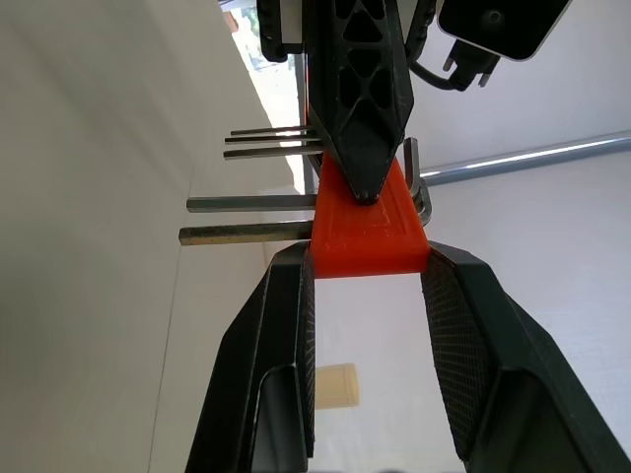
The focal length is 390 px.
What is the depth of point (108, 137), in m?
0.308
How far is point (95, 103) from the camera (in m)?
0.295
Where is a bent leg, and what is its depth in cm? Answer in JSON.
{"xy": [421, 193], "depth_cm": 13.3}
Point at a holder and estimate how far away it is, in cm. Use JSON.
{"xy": [365, 231], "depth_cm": 9.2}
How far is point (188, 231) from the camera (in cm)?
10.4
